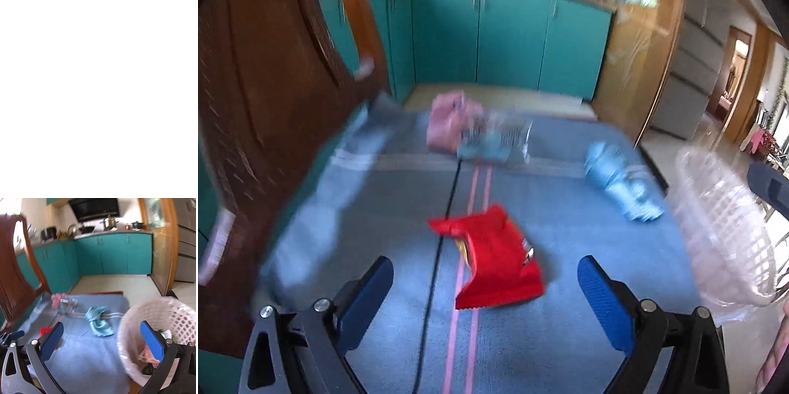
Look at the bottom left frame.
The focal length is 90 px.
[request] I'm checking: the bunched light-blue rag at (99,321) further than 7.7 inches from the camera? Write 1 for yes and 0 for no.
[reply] 1
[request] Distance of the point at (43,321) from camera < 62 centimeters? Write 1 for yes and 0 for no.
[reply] 1
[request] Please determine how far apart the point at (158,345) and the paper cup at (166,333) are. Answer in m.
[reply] They're about 0.269 meters apart.
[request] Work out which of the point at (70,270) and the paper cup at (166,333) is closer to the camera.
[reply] The paper cup at (166,333) sits closer.
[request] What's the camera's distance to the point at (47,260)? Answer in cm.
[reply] 82.8 centimeters, roughly.
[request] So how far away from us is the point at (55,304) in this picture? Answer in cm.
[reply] About 35.2 centimeters from the camera.
